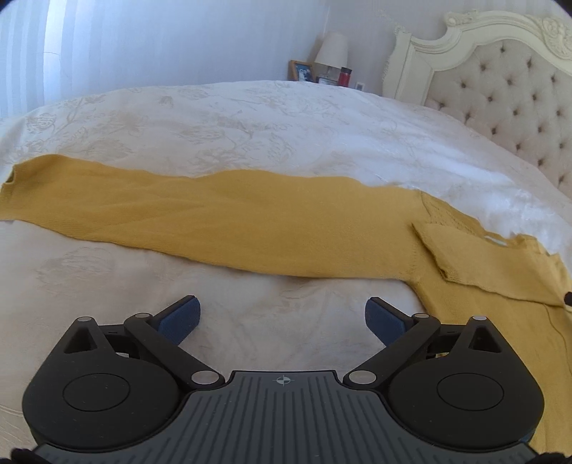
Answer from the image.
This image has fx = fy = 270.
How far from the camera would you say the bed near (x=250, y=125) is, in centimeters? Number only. 35.4
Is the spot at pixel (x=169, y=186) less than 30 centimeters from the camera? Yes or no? Yes
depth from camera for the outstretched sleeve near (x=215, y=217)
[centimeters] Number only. 19.5
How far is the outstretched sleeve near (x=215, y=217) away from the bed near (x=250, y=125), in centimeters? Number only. 21.7
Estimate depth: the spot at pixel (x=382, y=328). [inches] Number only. 4.5
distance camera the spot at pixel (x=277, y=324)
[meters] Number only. 0.142
